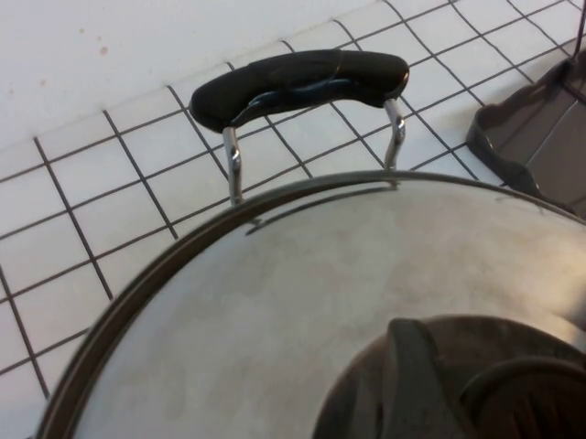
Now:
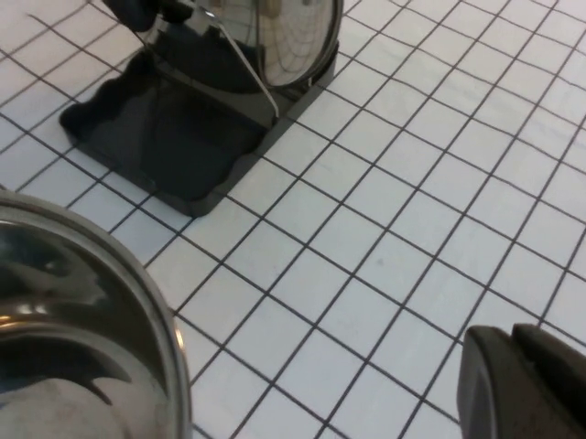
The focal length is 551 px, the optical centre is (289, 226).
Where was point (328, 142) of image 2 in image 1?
out of view
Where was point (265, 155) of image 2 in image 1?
out of view
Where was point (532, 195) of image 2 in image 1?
out of view
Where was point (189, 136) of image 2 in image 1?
out of view
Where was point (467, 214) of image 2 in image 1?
out of view
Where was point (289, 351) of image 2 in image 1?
out of view
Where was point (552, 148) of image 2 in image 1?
out of view
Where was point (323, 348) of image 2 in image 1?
out of view
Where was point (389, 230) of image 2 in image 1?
out of view
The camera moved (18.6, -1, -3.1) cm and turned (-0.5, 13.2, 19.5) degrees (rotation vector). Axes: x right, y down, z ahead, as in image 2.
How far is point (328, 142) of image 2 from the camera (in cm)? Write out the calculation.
Same point in image 1: out of view, so can't triangulate
Depth by eye: about 46.5 cm
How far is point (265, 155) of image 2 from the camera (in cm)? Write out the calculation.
Same point in image 1: out of view, so can't triangulate
Depth by eye: about 45.5 cm
